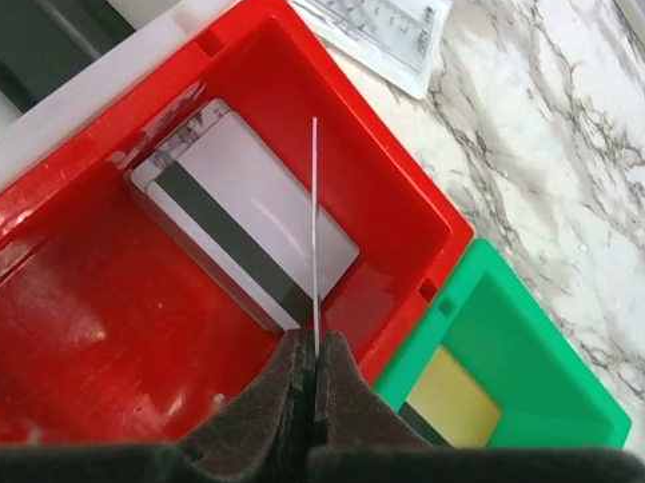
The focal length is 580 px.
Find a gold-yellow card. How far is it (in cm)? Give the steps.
Position in the image: (452, 399)
Opposite edges: (431, 427), (477, 381)
Size in the image = sqrt((477 - 431)^2 + (427 - 381)^2) = 65 px
Physical size: about 3.4 cm
Depth = focal length * physical size / size in the image = 580 * 3.4 / 65 = 30.3 cm
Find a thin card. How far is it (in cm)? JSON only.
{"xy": [315, 239], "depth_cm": 25.3}
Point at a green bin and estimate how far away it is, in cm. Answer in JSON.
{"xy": [518, 346], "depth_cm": 24.9}
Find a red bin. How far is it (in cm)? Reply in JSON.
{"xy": [38, 332], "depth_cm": 21.2}
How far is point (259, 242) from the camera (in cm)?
24.2
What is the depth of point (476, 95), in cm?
34.7
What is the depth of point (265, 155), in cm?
24.5
